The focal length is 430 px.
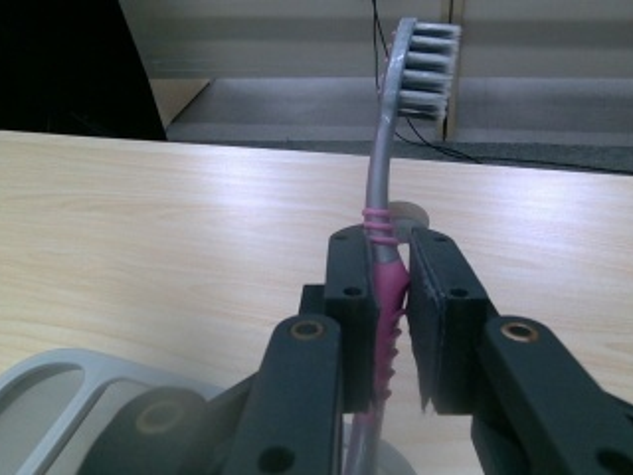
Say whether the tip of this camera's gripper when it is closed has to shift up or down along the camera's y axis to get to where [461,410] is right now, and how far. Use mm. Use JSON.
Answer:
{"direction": "down", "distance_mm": 26}

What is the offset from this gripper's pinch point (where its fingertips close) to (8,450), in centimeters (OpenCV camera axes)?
(-12.0, 6.5, 4.1)

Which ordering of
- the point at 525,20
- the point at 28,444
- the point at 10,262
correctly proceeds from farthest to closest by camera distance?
the point at 525,20 > the point at 10,262 > the point at 28,444

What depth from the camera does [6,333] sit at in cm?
32.5

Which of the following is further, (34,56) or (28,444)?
(34,56)

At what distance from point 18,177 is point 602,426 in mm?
564

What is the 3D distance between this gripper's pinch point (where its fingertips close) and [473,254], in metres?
0.214

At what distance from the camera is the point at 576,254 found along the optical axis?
0.286 meters

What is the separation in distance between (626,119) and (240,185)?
156.7 cm

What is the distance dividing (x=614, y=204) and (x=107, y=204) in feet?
1.434

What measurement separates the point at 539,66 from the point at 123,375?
1.430 m

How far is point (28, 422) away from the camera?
0.158 metres

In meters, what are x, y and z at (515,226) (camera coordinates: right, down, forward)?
(0.150, -0.008, 0.313)

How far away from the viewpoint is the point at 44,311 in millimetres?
334

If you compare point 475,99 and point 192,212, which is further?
point 475,99

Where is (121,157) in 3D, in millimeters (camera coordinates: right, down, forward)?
(-208, -86, 478)

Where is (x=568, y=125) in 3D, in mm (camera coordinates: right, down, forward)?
(888, -393, 1440)

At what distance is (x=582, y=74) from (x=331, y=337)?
148.6cm

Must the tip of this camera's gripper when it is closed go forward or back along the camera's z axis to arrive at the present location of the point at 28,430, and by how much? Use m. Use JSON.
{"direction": "forward", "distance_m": 0.045}

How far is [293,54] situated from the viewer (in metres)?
1.449

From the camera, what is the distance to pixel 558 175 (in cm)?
34.5

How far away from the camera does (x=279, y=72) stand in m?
1.510

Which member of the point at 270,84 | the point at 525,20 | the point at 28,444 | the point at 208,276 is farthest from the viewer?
the point at 270,84

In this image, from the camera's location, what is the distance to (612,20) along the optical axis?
110.2cm

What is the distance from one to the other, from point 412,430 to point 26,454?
16.8 cm

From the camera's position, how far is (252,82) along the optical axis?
2.036 meters

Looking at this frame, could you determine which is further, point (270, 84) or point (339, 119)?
point (270, 84)
